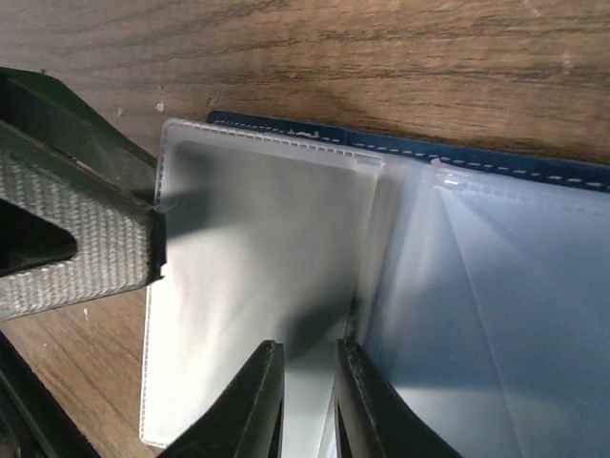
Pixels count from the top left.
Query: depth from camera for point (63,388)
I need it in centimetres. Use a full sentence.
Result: Point (63,388) is at a depth of 24.3 centimetres.
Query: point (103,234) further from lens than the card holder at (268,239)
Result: no
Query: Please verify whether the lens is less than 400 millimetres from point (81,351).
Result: yes
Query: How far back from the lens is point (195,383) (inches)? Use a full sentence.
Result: In this image, the depth of point (195,383) is roughly 4.3 inches.
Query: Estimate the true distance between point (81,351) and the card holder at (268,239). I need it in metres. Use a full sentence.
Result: The direct distance between point (81,351) and the card holder at (268,239) works out to 0.190 metres.
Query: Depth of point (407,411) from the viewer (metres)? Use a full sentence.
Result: Point (407,411) has a depth from the camera of 0.060 metres.
